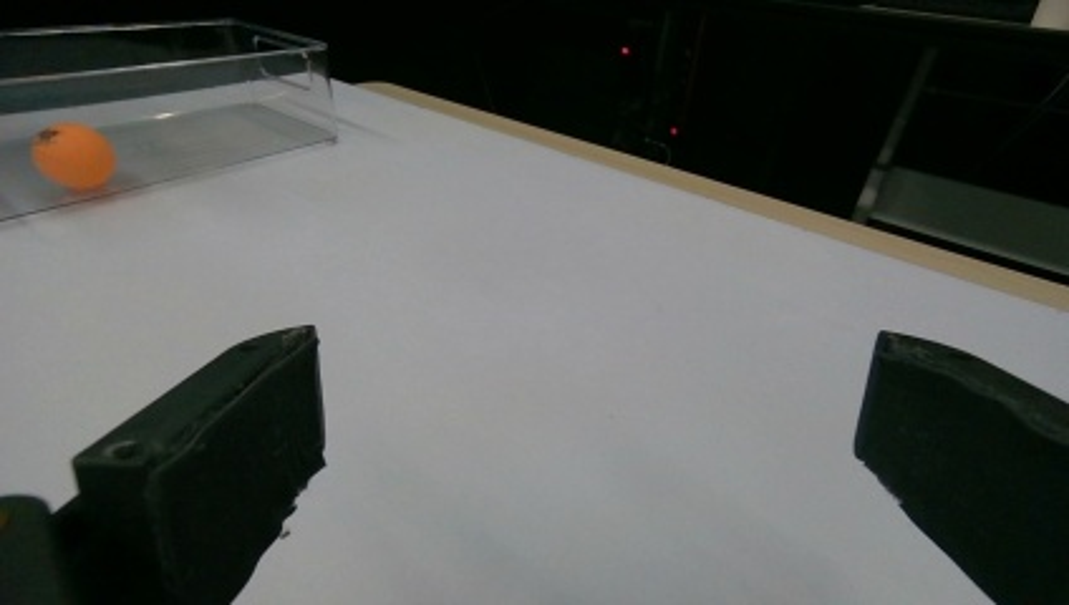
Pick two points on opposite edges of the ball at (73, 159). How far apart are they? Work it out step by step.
Real size ≈ 4.2 cm
Endpoints: (73, 124), (73, 190)
Apparent size = 190 - 124 = 66 px
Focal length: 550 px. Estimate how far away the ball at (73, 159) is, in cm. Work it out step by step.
Depth = focal length · real size / apparent size = 550 · 4.2 / 66 = 35.0 cm
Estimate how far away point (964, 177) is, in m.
1.44
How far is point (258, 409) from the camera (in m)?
0.07
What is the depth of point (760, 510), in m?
0.19
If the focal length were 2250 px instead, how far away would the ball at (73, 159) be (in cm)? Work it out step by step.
Depth = focal length · real size / apparent size = 2250 · 4.2 / 66 = 143.2 cm
